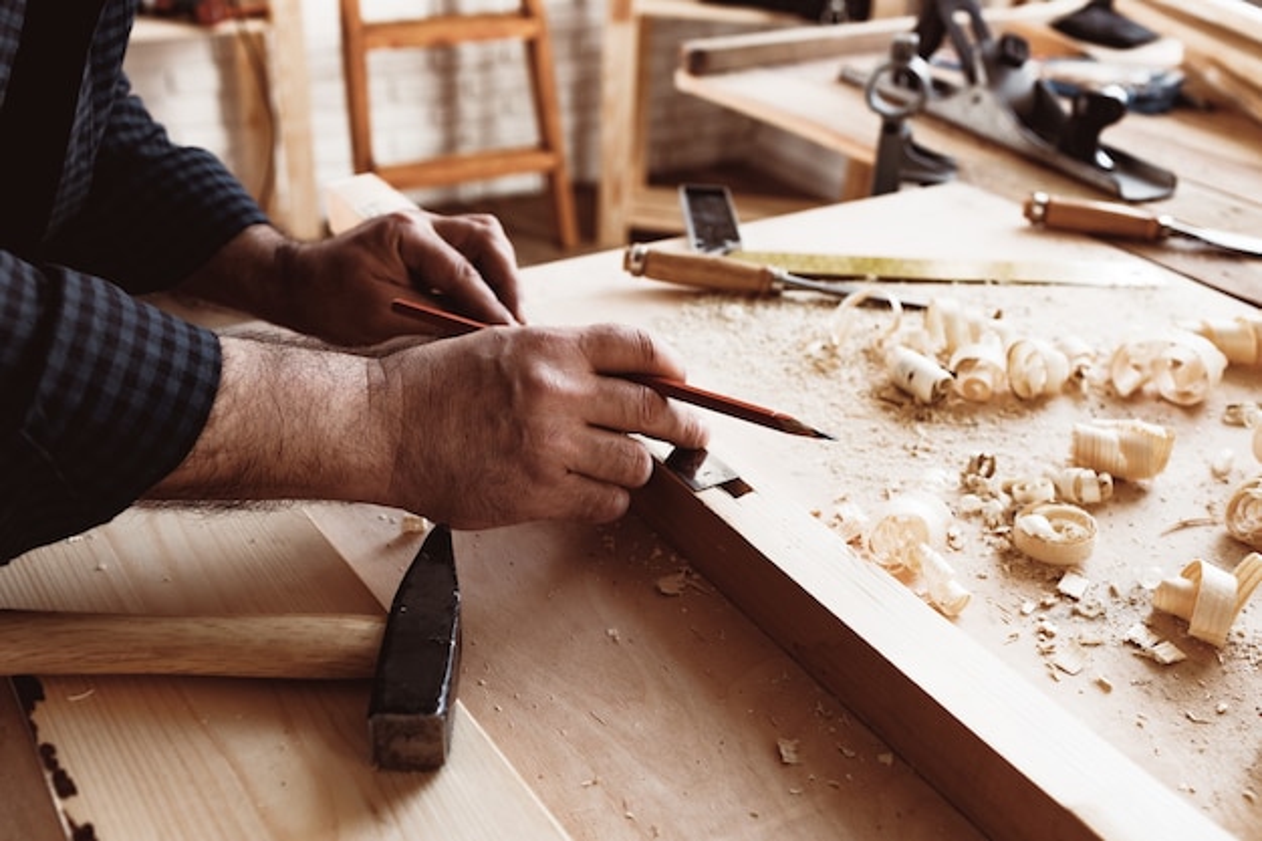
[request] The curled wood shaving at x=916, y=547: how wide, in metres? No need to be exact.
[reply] 0.03
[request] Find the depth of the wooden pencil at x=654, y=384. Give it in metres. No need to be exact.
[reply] 0.68
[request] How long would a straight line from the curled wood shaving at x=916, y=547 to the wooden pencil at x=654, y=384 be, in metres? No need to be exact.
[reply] 0.11
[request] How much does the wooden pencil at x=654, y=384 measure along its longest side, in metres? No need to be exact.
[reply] 0.17
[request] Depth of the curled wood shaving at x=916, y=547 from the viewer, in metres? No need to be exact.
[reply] 0.68
